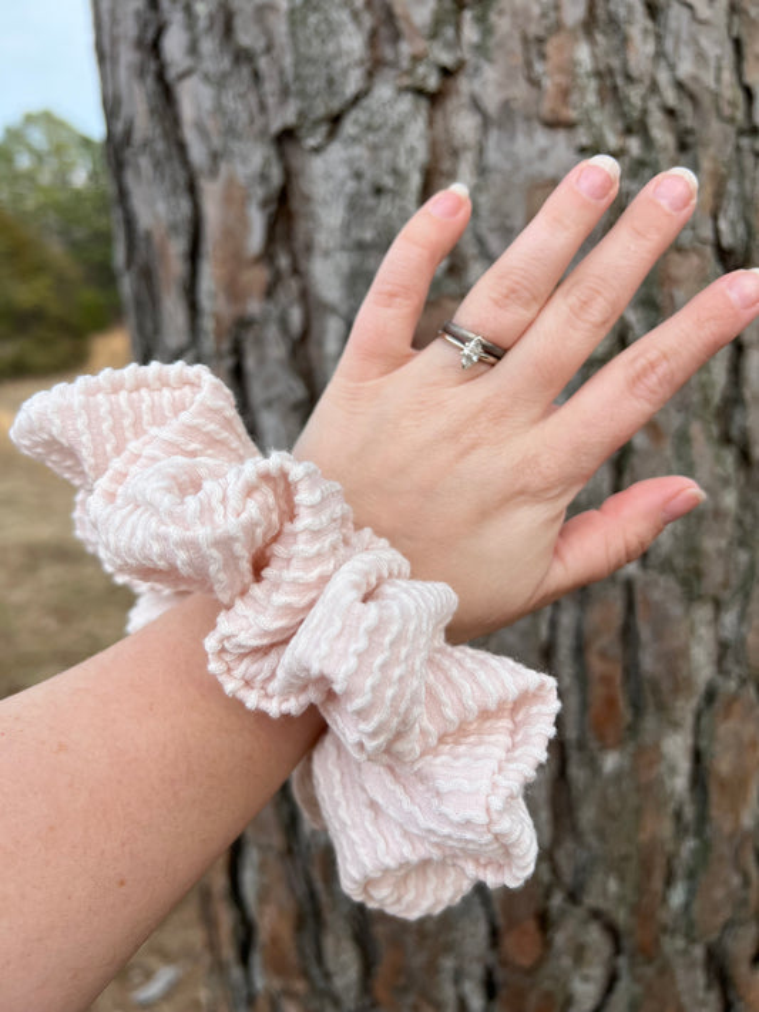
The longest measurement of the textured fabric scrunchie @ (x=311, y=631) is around 16.2 centimetres.
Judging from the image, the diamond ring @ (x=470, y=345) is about 1.9 centimetres long.
